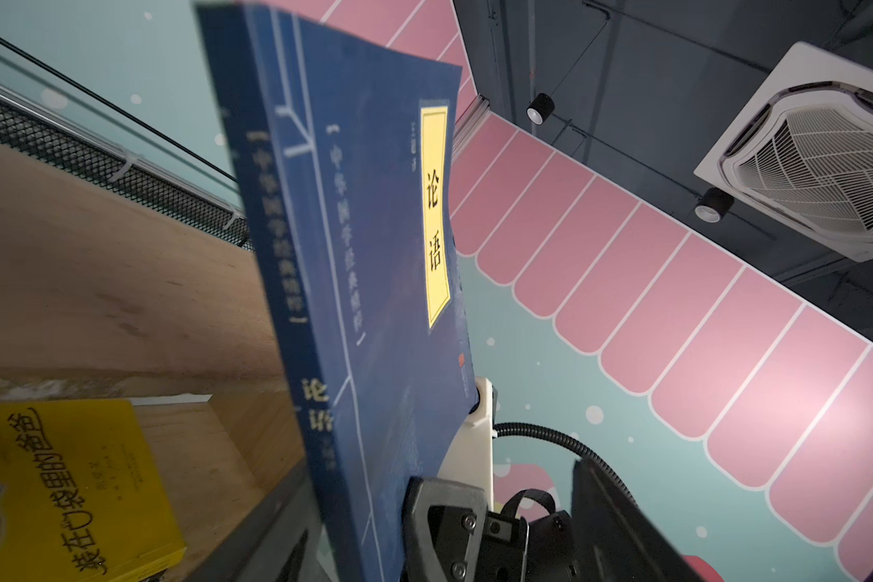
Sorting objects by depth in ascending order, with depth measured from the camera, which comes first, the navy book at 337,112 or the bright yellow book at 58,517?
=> the navy book
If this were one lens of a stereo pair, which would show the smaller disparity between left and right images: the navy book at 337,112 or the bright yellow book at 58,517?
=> the bright yellow book
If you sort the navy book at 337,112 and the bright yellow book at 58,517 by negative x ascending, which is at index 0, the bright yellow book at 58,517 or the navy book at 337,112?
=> the navy book
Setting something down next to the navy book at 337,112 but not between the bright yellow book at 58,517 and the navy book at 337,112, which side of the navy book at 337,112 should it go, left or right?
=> right
